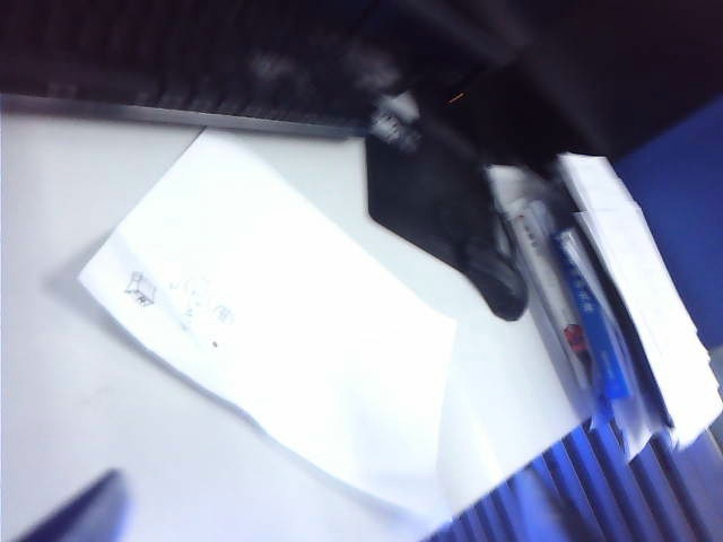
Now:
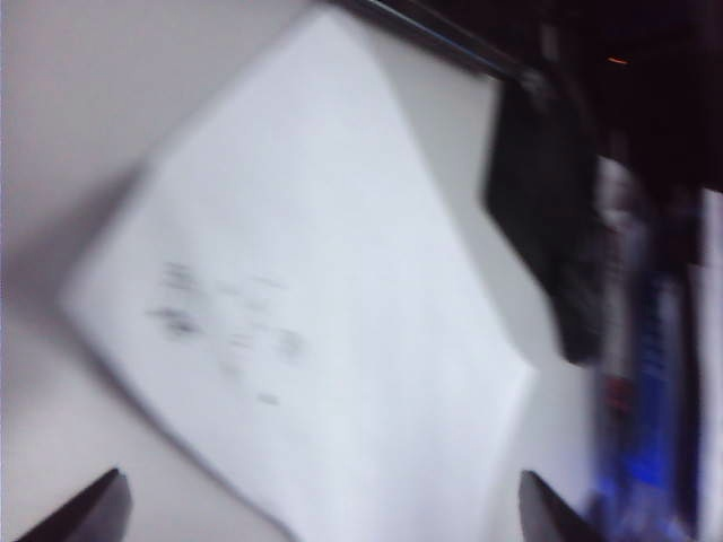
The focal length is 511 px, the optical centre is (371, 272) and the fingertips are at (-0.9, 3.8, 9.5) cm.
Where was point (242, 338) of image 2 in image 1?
[188, 310]
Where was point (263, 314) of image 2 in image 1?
[200, 297]
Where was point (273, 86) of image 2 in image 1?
[184, 177]
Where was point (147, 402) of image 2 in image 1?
[129, 334]
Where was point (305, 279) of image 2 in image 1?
[228, 276]
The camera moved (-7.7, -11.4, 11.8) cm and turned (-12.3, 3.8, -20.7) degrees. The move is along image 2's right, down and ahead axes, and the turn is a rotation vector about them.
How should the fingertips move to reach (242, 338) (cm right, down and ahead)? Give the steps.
Same point in image 1: (188, 310)
Lens distortion: small
Corrected for the turn = (188, 310) rotated by (12.3, -3.8, 20.7) degrees = (163, 124)
Shift in y = 124 - 338 = -214 px
Pixels from centre = 124 - 272 = -148 px
Depth = (focal length * move down - pixels from centre * move ahead) / shift = (511 * (-11.4) - (-148) * 11.8) / (-214) = (-5825.4 - (-1746.4)) / (-214) = -4079 / (-214) = 19.1 cm
Right of the camera = (x - centre x) * depth / focal length = (242 - 371) * 19.1 / 511 = -4.8 cm
Down from the camera = (y - centre y) * depth / focal length = (338 - 272) * 19.1 / 511 = 2.5 cm
Offset = (right, down, depth) - fingertips = (-4.8, 2.5, 19.1) - (-0.9, 3.8, 9.5) = (-3.9, -1.3, 9.6) cm
If I closed now, would that point be between the fingertips? no
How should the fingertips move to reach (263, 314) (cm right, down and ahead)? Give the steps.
Same point in image 1: (200, 297)
Lens distortion: small
Corrected for the turn = (200, 297) rotated by (12.3, -3.8, 20.7) degrees = (180, 116)
Shift in y = 116 - 314 = -198 px
Pixels from centre = 116 - 272 = -156 px
Depth = (focal length * move down - pixels from centre * move ahead) / shift = (511 * (-11.4) - (-156) * 11.8) / (-198) = (-5825.4 - (-1840.8)) / (-198) = -3984.6 / (-198) = 20.1 cm
Right of the camera = (x - centre x) * depth / focal length = (263 - 371) * 20.1 / 511 = -4.2 cm
Down from the camera = (y - centre y) * depth / focal length = (314 - 272) * 20.1 / 511 = 1.7 cm
Offset = (right, down, depth) - fingertips = (-4.2, 1.7, 20.1) - (-0.9, 3.8, 9.5) = (-3.3, -2.1, 10.6) cm
If I closed now, would that point be between the fingertips? no
